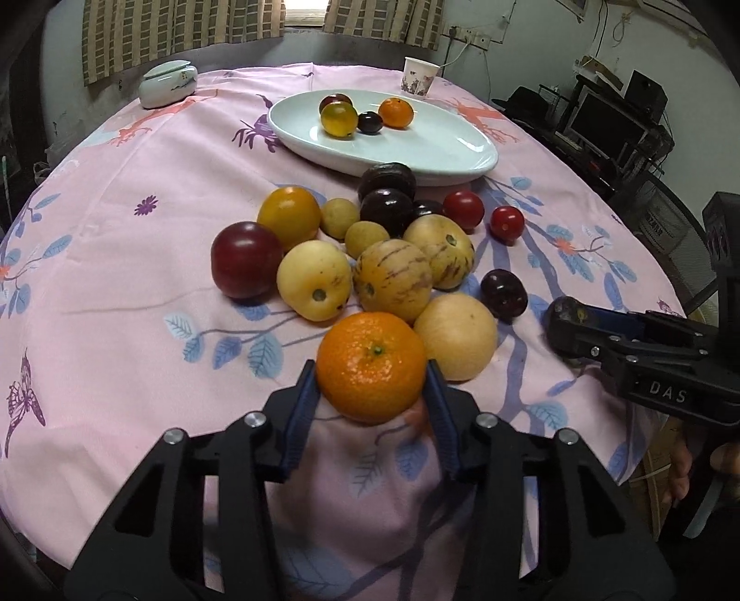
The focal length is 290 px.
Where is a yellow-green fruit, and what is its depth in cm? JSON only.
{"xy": [391, 276], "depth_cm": 12.5}
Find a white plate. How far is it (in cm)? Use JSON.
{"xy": [443, 149], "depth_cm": 30.3}
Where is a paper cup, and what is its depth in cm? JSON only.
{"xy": [420, 74], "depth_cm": 42.3}
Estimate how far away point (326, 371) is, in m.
0.103
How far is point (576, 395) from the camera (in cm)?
11.0
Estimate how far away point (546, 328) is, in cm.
15.9
